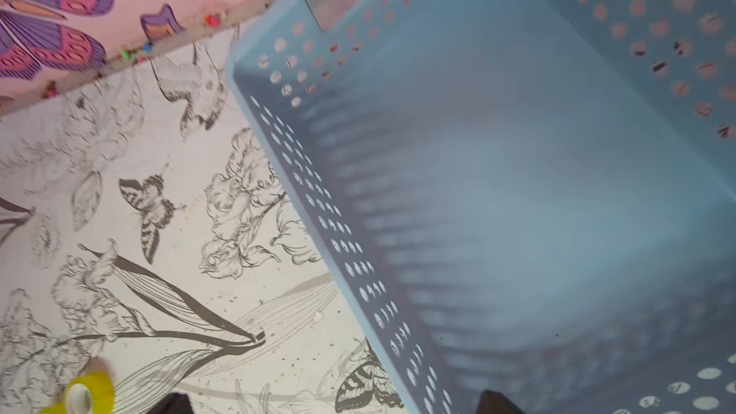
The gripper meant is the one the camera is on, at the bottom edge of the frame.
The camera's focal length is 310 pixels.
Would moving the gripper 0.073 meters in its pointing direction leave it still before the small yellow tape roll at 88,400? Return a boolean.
True
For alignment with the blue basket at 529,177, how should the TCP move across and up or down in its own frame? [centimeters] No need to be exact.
13 centimeters to the right / 3 centimeters up
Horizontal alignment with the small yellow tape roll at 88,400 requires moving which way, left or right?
Left
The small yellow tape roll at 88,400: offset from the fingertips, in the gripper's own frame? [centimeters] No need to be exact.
25 centimeters to the left / 18 centimeters down / 14 centimeters forward
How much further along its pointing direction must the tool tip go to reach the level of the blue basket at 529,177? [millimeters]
~141 millimeters
